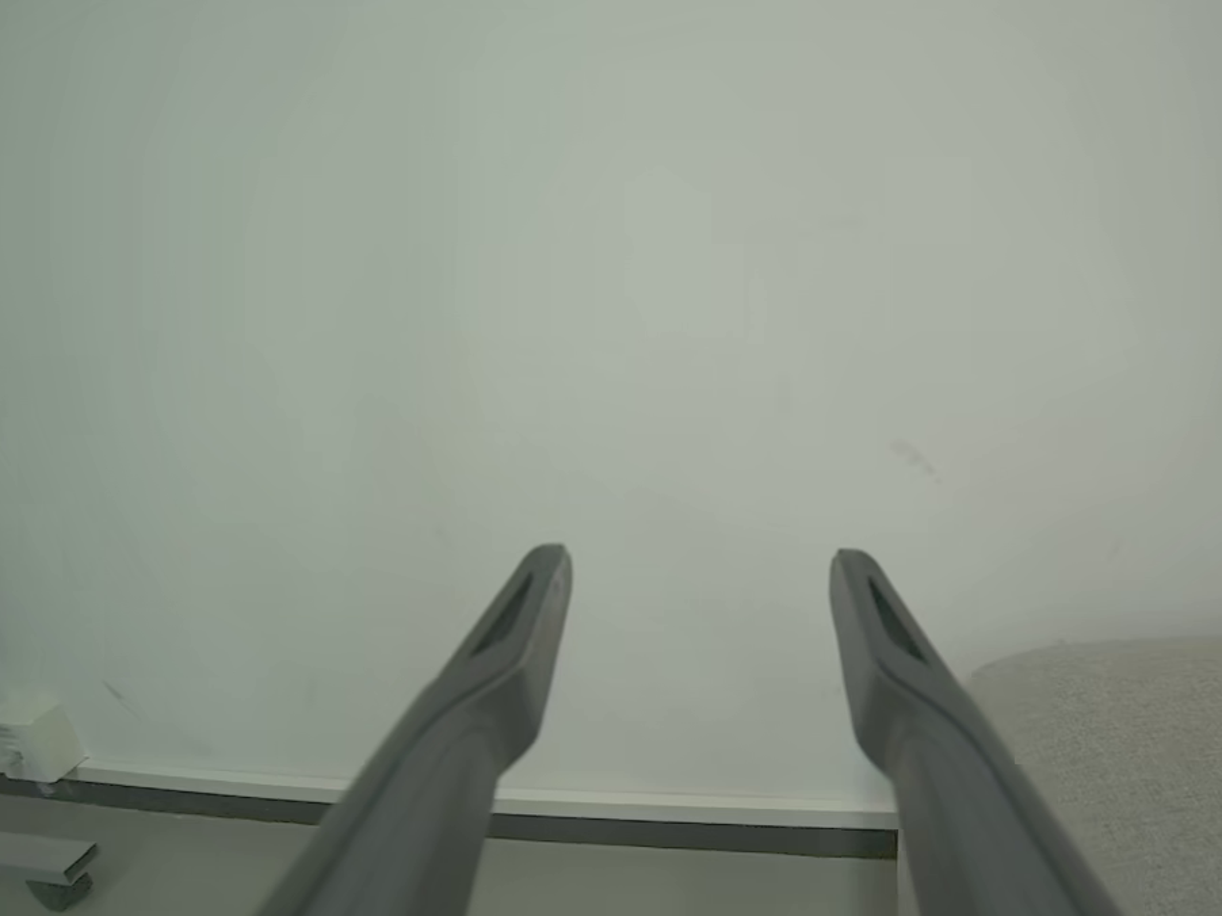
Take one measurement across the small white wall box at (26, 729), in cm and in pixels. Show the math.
Actual size ≈ 11.6 cm
Edges: (10, 699), (55, 781)
Apparent size = √((55 − 10)² + (781 − 699)²) = 94 px
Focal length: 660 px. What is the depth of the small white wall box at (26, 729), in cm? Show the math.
Depth = focal length × actual size / apparent size = 660 × 11.6 / 94 = 81.4 cm
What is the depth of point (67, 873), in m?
0.662
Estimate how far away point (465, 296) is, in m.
0.543
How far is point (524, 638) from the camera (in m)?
0.088
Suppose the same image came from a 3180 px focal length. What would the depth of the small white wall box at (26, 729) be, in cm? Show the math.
Depth = focal length × actual size / apparent size = 3180 × 11.6 / 94 = 392.4 cm
